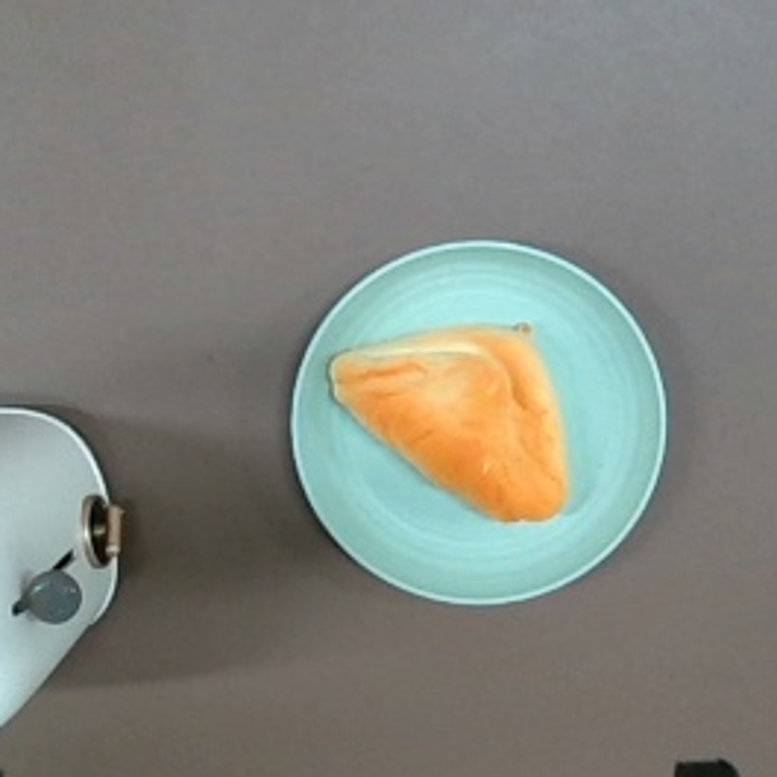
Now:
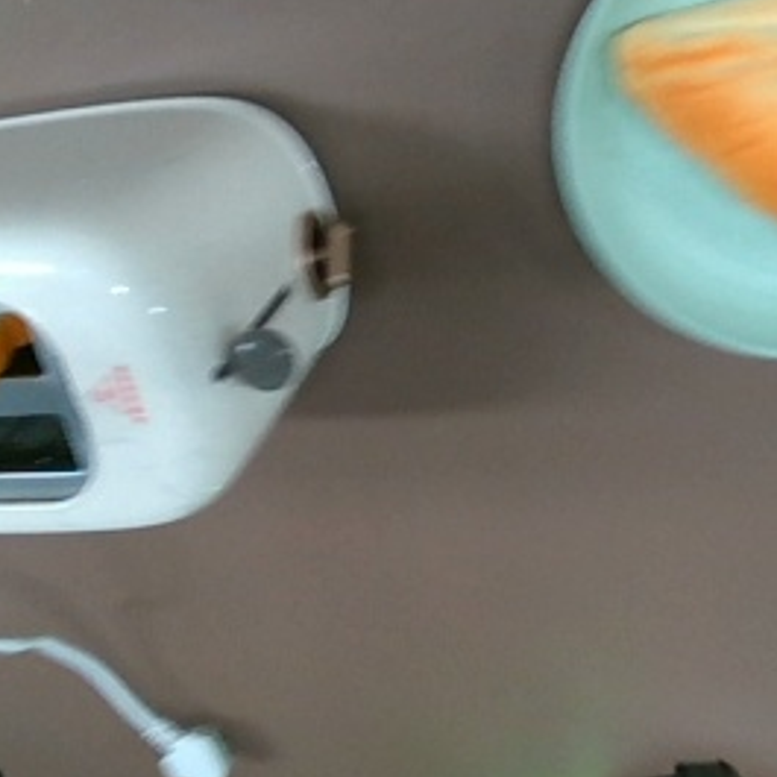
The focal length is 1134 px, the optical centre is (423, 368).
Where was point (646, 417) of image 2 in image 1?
[369, 667]
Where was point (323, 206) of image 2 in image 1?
[102, 494]
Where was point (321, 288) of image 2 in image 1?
[100, 557]
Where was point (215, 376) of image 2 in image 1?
[14, 610]
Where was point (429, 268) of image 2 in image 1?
[188, 546]
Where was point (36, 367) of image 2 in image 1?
out of view
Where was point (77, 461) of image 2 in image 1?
out of view
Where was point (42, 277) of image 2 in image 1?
out of view
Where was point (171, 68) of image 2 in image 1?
out of view
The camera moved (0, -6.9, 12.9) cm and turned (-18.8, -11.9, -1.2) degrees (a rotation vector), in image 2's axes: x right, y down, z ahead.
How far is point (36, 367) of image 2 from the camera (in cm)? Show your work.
In image 1: out of view, so can't triangulate
Depth ~ 41.9 cm
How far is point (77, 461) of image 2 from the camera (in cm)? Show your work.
In image 1: out of view, so can't triangulate
Depth ~ 43.5 cm
